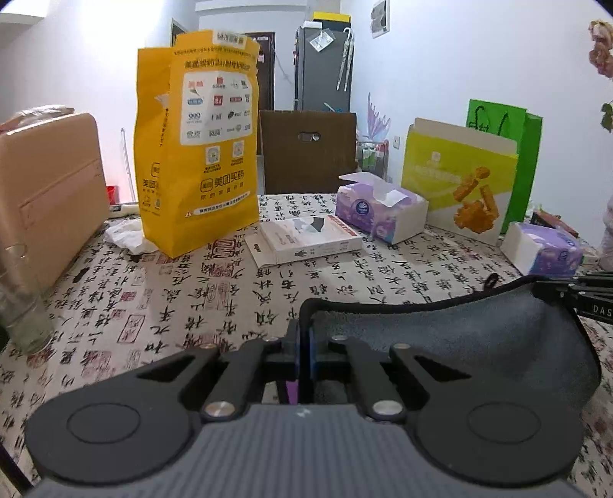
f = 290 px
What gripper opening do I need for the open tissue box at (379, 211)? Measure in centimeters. Best guess: 9.1 cm.
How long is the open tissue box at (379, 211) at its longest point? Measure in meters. Estimated 0.163 m.
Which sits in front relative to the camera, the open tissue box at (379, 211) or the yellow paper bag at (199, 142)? The yellow paper bag is in front.
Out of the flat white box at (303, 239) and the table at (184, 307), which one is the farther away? the flat white box
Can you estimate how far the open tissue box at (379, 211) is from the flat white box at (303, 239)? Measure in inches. Close to 5.2 in.
